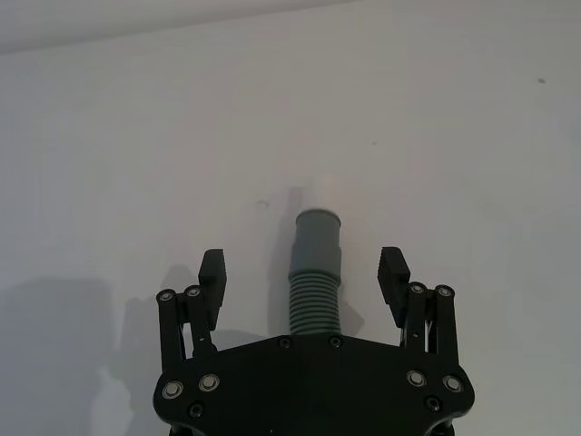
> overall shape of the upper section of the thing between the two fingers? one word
Cylindrical
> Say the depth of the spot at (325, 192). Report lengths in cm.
21.9 cm
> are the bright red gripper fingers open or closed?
Open, but they're black, not red.
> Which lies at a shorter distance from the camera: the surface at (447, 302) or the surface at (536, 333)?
the surface at (447, 302)
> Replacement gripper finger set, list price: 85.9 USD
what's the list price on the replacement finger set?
The list price is 85.9 USD.
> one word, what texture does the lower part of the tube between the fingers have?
Ribbed
